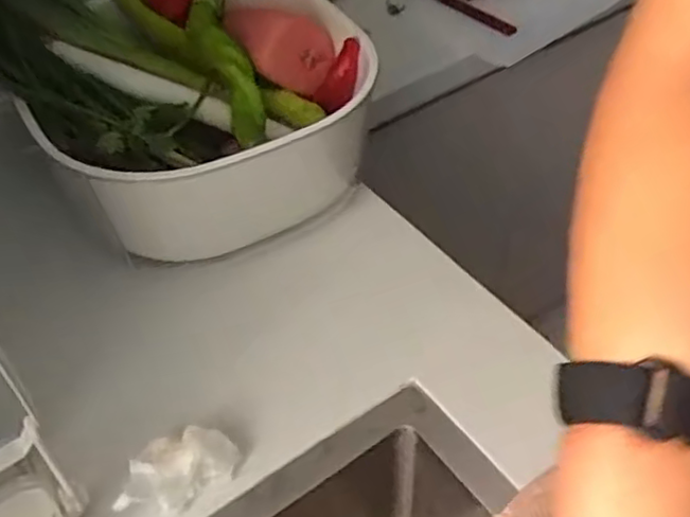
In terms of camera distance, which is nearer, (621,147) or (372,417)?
(621,147)

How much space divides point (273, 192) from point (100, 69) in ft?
0.492

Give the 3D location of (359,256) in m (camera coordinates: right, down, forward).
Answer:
(0.011, -0.001, 0.546)

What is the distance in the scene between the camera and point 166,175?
43.6 cm

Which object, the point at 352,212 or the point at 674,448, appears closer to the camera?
the point at 674,448

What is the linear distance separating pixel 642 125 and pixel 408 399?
0.850ft

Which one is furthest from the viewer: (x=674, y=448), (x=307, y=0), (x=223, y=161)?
(x=307, y=0)

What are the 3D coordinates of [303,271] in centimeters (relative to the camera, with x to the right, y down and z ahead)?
(-3.1, 1.0, 54.0)

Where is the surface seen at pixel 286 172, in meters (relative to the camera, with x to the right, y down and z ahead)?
(-0.040, -0.059, 0.489)

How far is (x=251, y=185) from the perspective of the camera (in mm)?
480

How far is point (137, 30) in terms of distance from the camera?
0.538m

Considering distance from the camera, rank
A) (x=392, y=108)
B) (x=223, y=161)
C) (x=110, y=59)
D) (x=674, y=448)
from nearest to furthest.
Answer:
(x=674, y=448)
(x=223, y=161)
(x=110, y=59)
(x=392, y=108)

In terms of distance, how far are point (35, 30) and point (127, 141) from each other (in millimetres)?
96

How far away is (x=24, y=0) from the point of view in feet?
1.632

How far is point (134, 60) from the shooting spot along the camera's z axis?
1.718 ft

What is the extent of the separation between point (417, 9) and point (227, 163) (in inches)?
16.94

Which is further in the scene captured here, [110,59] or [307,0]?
[307,0]

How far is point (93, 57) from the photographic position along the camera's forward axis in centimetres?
50.6

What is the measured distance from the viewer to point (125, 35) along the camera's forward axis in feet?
1.746

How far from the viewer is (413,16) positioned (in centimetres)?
78.3

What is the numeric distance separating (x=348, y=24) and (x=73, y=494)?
1.244 feet

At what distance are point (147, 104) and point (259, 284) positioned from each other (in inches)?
5.91

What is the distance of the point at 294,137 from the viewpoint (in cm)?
46.7
